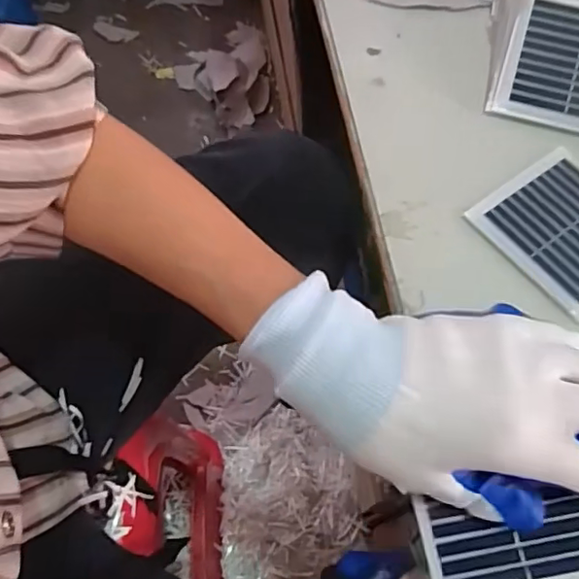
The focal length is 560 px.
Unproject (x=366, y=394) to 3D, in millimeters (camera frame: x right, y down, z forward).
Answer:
(32, 43, 231)

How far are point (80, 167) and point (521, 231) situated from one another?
0.832 ft

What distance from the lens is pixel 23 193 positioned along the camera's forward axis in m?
0.259

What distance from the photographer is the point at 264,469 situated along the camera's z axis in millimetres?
941

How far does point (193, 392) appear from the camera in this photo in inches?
43.22

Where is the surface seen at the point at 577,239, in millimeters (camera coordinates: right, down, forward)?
(177, -31, 343)

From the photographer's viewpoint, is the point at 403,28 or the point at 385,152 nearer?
the point at 385,152

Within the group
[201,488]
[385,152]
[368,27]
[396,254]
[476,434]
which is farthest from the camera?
[201,488]

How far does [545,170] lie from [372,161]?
11.4 cm

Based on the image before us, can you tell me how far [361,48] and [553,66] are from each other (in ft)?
0.446

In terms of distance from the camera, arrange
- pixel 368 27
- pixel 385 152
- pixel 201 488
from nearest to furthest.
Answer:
pixel 385 152 < pixel 368 27 < pixel 201 488

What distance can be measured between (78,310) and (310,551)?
24.41 inches

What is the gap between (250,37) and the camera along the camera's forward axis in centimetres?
153.9

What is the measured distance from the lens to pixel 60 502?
39.0 cm

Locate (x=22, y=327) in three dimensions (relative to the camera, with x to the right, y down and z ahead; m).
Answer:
(-0.202, 0.029, 0.433)

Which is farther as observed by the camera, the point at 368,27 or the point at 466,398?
the point at 368,27

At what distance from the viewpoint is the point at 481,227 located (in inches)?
13.70

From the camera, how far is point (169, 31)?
1.571 m

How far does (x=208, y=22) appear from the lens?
1.588 meters

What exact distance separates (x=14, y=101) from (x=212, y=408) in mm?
876

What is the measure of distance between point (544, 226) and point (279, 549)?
693mm

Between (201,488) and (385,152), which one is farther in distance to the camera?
(201,488)

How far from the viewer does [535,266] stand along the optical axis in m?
0.334
